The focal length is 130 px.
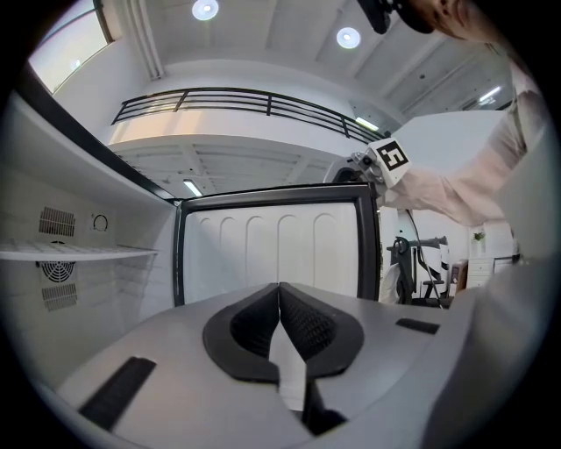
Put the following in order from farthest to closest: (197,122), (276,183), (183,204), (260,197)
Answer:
1. (276,183)
2. (197,122)
3. (183,204)
4. (260,197)

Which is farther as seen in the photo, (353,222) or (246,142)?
(246,142)

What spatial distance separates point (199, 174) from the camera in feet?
7.908

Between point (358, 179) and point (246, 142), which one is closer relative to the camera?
point (358, 179)

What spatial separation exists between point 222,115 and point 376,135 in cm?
343.1

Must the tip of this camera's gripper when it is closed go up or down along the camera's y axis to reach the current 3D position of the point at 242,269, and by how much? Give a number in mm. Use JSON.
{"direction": "down", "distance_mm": 35}

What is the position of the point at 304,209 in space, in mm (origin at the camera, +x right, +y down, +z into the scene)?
(43, -18, 211)

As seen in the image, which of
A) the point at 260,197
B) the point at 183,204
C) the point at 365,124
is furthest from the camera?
the point at 365,124

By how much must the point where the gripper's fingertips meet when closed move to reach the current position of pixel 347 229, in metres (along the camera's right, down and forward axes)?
(0.096, -0.039, 0.075)

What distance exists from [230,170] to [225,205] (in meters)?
2.774

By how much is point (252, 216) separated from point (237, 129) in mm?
1722

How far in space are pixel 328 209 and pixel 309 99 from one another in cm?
325.6

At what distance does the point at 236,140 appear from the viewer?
1.501m

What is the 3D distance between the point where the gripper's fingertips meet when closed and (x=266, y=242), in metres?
0.112

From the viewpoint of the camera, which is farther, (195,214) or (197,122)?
(197,122)

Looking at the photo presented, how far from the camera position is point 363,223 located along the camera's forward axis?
0.570 feet

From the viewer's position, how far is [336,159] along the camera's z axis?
1.830m

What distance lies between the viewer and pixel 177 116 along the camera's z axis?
1.257 meters

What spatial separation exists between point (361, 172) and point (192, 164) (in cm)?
268.9

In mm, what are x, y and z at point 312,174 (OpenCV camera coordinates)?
(770, -1014, 2831)

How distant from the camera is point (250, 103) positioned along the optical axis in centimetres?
173.8

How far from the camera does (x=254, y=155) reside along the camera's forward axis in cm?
222.0

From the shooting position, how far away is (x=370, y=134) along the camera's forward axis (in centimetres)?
236.2

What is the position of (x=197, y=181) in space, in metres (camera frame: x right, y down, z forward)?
(-2.057, -0.970, 2.999)

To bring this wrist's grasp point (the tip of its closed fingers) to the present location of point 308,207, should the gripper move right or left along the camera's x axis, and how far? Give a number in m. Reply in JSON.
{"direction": "right", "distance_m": 0.042}

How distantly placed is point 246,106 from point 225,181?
5.928 ft

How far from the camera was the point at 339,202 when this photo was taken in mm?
197
